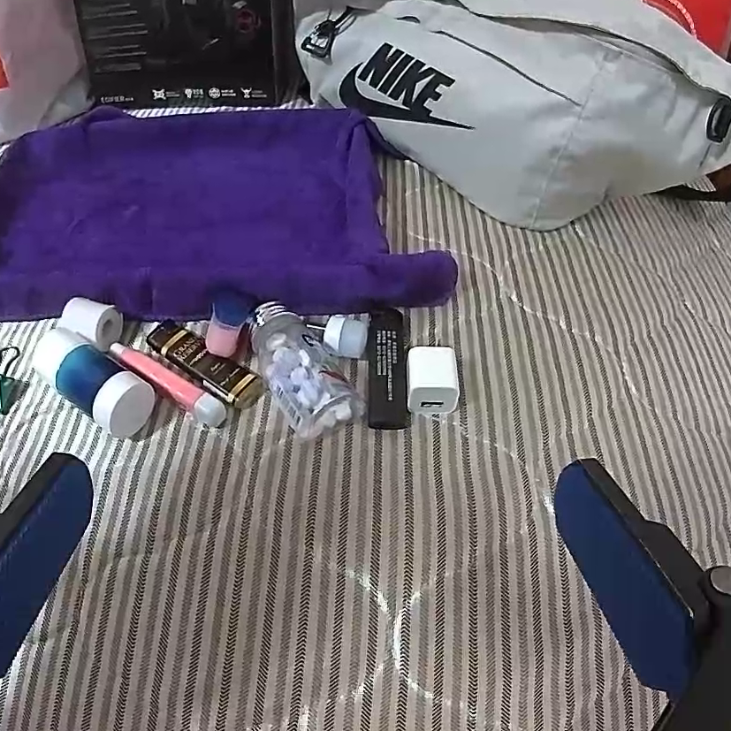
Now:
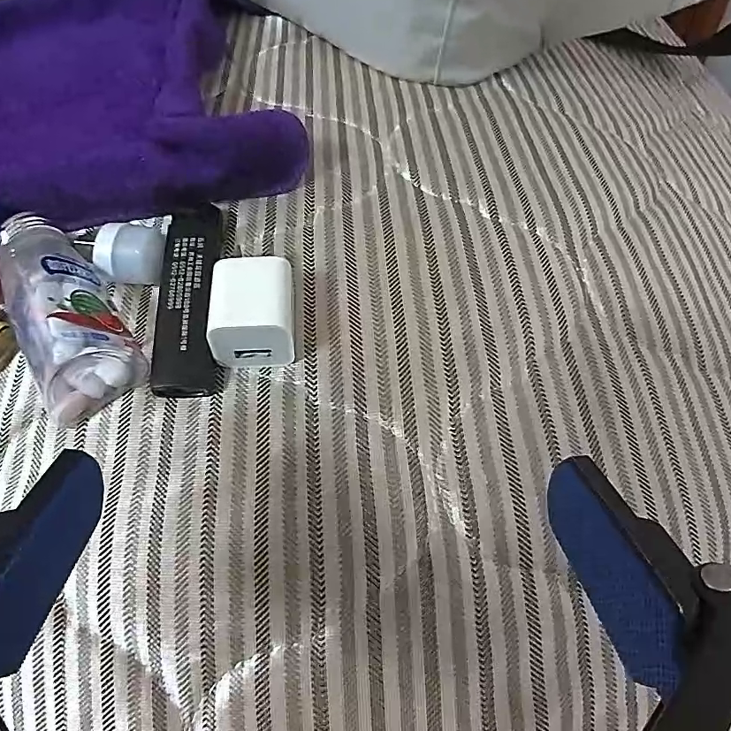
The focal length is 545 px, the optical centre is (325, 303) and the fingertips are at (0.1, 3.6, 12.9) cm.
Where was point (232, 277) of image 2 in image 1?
[423, 358]
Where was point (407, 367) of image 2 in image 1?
[518, 417]
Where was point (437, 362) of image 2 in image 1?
[536, 416]
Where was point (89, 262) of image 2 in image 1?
[322, 341]
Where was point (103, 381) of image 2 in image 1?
[336, 417]
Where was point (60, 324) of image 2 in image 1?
[326, 377]
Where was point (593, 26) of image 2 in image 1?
[641, 190]
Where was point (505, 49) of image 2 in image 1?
[580, 206]
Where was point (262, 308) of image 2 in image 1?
[445, 378]
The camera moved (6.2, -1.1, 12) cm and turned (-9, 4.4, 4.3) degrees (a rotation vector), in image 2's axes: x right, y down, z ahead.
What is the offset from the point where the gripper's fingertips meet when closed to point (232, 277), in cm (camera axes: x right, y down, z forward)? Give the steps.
Same point in image 1: (423, 358)
Lens distortion: small
Without the rotation = (423, 358) rotated by (9, -4.4, -4.3) degrees = (381, 266)
Parallax in x = 381 - 232 = 149 px
Pixels from centre = 381 - 325 = 56 px
Depth = (focal length * move right - pixels from centre * move ahead) / parallax = (545 * 6.2 - 56 * 12) / 149 = (3379 - 672) / 149 = 2707 / 149 = 18.2 cm
Right of the camera = (x - centre x) * depth / focal length = (232 - 325) * 18.2 / 545 = -3.1 cm
Down from the camera = (y - centre y) * depth / focal length = (277 - 303) * 18.2 / 545 = -0.9 cm
From the fingertips = (right, down, depth) - fingertips = (-3.1, -0.9, 18.2) - (0.1, 3.6, 12.9) = (-3.2, -4.5, 5.3) cm
Is that point where the fingertips would close? no
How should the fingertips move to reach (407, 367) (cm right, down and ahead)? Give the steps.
Same point in image 1: (518, 417)
Lens distortion: too large to triangulate
Estimated depth ≈ 18.4 cm
Right of the camera = (x - centre x) * depth / focal length = (407 - 325) * 18.4 / 545 = 2.8 cm
Down from the camera = (y - centre y) * depth / focal length = (367 - 303) * 18.4 / 545 = 2.2 cm
From the fingertips = (right, down, depth) - fingertips = (2.8, 2.2, 18.4) - (0.1, 3.6, 12.9) = (2.7, -1.4, 5.5) cm
Is that point where the fingertips would close? no
